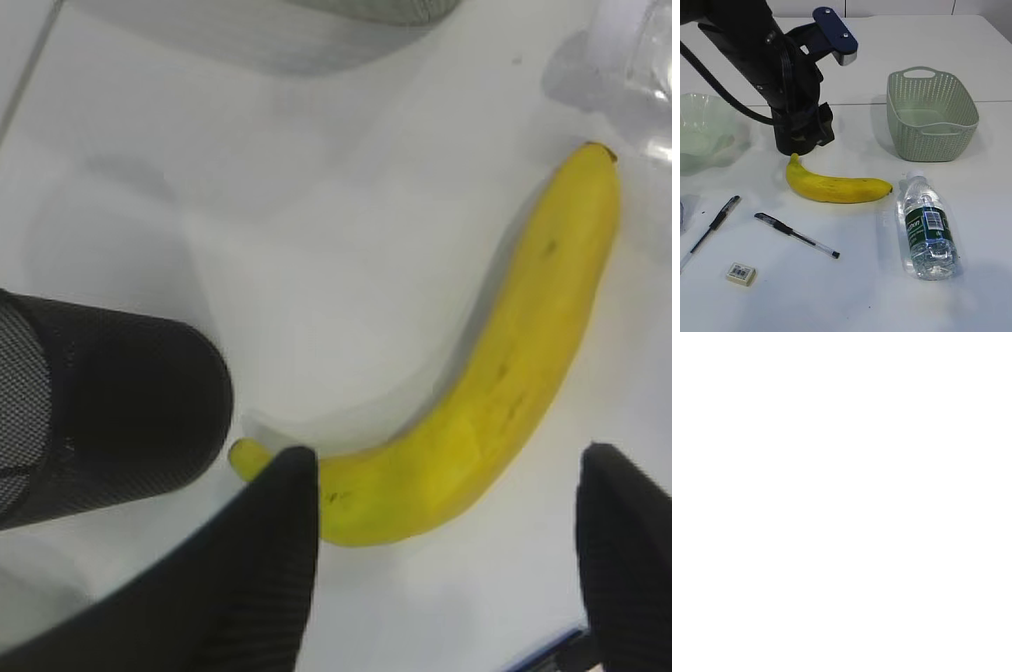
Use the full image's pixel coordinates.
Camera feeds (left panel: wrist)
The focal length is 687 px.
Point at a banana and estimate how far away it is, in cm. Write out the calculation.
Position in the image: (523, 364)
Edge pixels: (348, 545), (618, 212)
Apparent size = √((618 − 348)² + (545 − 212)²) = 429 px
Actual size ≈ 15.9 cm
Distance from the camera = focal length × actual size ÷ apparent size = 687 × 15.9 ÷ 429 = 25.5 cm
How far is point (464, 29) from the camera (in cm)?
30.4
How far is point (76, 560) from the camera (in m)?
0.312
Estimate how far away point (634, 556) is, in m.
0.088
